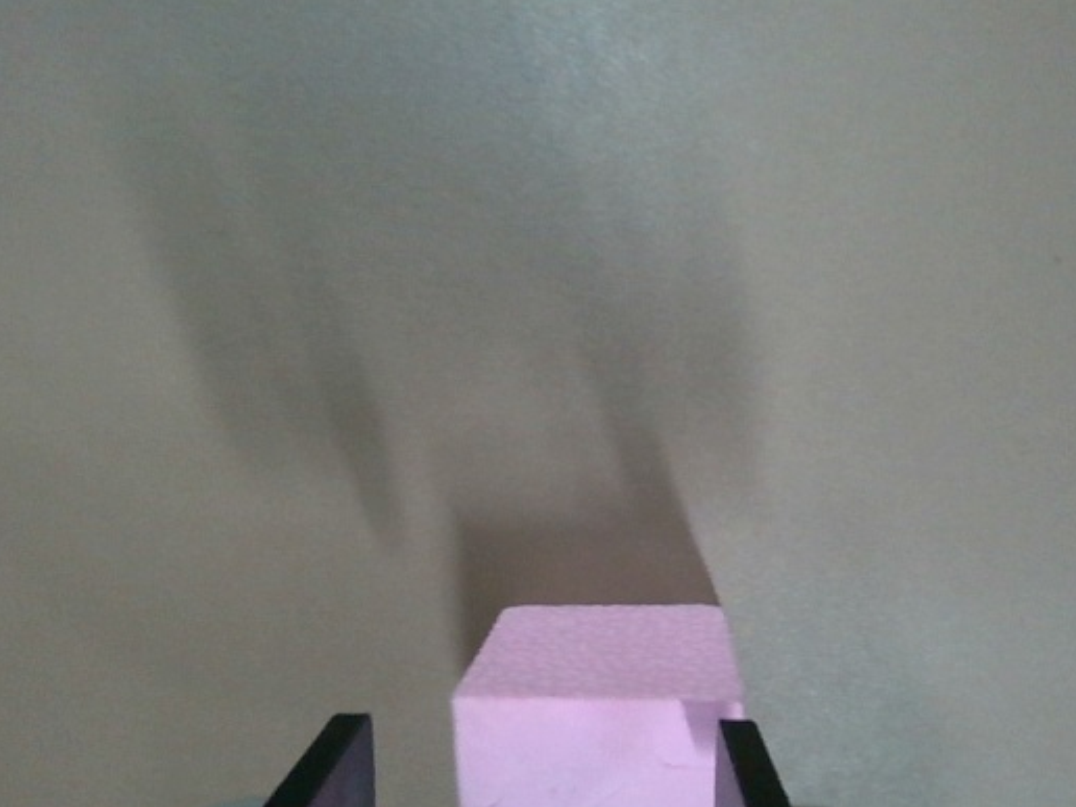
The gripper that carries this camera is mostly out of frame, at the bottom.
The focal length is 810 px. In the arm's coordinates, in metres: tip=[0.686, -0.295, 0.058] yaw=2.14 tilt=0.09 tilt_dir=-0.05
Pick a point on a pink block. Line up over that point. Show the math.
Pink block: at (595, 774)
Spot straight below the gripper: (548, 753)
Error right in the picture ≈ 0.010 m
Error up in the picture ≈ -0.005 m
Picture right, in the arm's axes = (cos(yaw), sin(yaw)) = (cos(2.14), sin(2.14)) = (-0.539, 0.842)
Picture up, in the arm's axes = (-sin(yaw), cos(yaw)) = (-0.842, -0.539)
Move = error right × picture right + error up × picture up = 0.010 × (-0.539, 0.842) + (-0.005) × (-0.842, -0.539) = (-0.001, 0.011) m
New position = tip + move = (0.686, -0.295) + (-0.001, 0.011) = (0.685, -0.284) m
Distance to move = √((-0.001)² + 0.011²) = 0.011 m
Lined up to begin with (within 0.02 m)? 0.011 < 0.02, so yes
